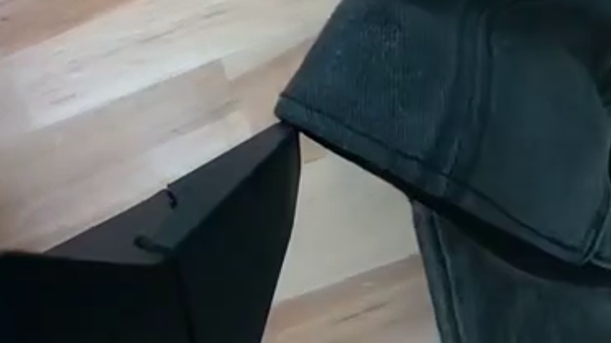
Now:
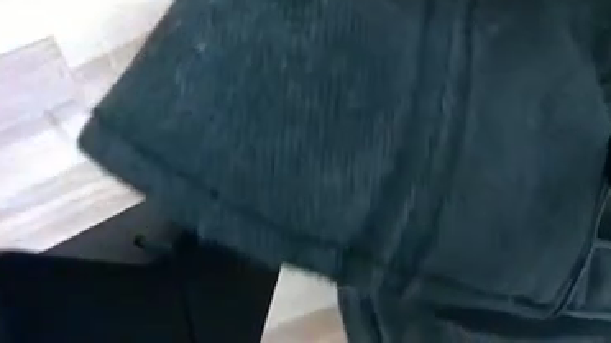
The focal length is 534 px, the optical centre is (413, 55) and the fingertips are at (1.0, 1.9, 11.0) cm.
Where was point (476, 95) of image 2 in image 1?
[497, 79]
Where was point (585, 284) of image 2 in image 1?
[608, 241]
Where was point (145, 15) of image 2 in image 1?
[276, 45]
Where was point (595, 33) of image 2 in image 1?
[588, 51]
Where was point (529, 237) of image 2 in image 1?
[554, 186]
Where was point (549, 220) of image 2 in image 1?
[569, 178]
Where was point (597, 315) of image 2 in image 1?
out of view
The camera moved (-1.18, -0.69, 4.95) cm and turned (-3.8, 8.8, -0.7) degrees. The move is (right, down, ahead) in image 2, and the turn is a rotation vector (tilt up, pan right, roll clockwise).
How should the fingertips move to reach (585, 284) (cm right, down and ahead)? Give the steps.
In image 1: (608, 241)
Lens distortion: small
Corrected for the turn = (608, 241) rotated by (3.8, -8.8, 0.7) degrees = (515, 197)
Disparity in y = 197 − 284 = -87 px
Pixels from centre = 197 − 55 = 142 px
Depth = (focal length × move down − pixels from centre × move ahead) / disparity = (534 × (-0.69) − 142 × 4.95) / (-87) = (-368.46 − 702.9) / (-87) = -1071.36 / (-87) = 12.3 cm
Right of the camera = (x − centre x) × depth / focal length = (585 − 413) × 12.3 / 534 = 4.0 cm
Down from the camera = (y − centre y) × depth / focal length = (284 − 55) × 12.3 / 534 = 5.3 cm
From the fingertips = (right, down, depth) − fingertips = (4.0, 5.3, 12.3) − (1.0, 1.9, 11.0) = (3.0, 3.4, 1.3) cm
If I closed now, would that point be between the fingertips? no
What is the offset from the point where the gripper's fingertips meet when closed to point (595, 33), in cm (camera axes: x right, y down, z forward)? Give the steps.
In image 1: (588, 51)
Lens distortion: small
Corrected for the turn = (588, 51) rotated by (3.8, -8.8, 0.7) degrees = (501, 18)
Disparity in x = 501 − 595 = -94 px
Pixels from centre = 501 − 413 = 88 px
Depth = (focal length × move right − pixels from centre × move ahead) / disparity = (534 × (-1.18) − 88 × 4.95) / (-94) = (-630.12 − 435.6) / (-94) = -1065.72 / (-94) = 11.3 cm
Right of the camera = (x − centre x) × depth / focal length = (595 − 413) × 11.3 / 534 = 3.9 cm
Down from the camera = (y − centre y) × depth / focal length = (33 − 55) × 11.3 / 534 = -0.5 cm
From the fingertips = (right, down, depth) − fingertips = (3.9, -0.5, 11.3) − (1.0, 1.9, 11.0) = (2.9, -2.4, 0.3) cm
If I closed now, would that point be between the fingertips? no
